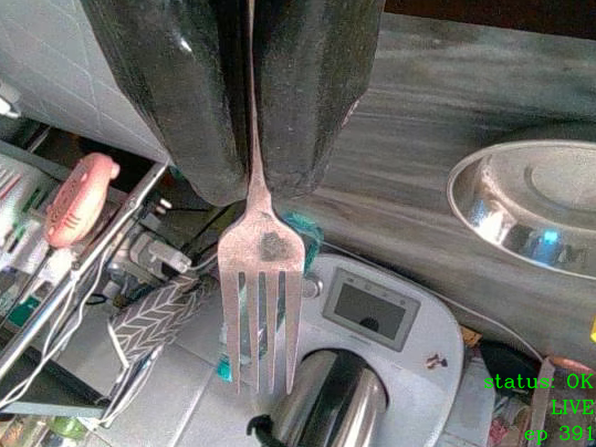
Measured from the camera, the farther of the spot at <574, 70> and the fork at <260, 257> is the spot at <574, 70>.
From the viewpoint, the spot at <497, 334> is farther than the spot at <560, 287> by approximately 10 in.
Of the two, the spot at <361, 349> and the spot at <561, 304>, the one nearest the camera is the spot at <561, 304>.
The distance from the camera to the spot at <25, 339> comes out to 25 in.
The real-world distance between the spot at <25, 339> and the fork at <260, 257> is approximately 26 in.
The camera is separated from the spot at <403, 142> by 14 in.
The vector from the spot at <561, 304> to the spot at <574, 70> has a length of 13 in.
